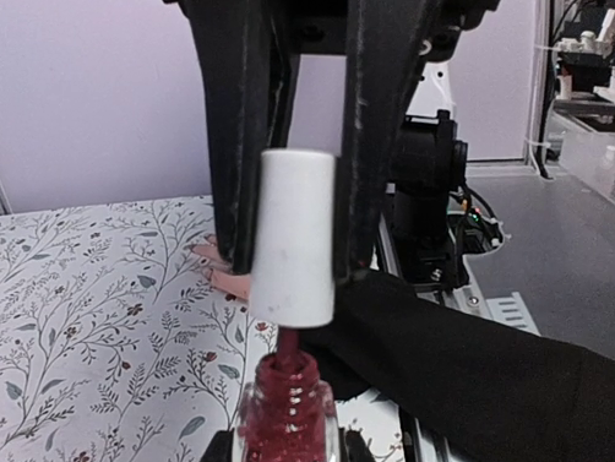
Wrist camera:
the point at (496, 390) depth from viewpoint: 10 in
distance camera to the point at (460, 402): 10 in
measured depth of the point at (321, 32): 5 in
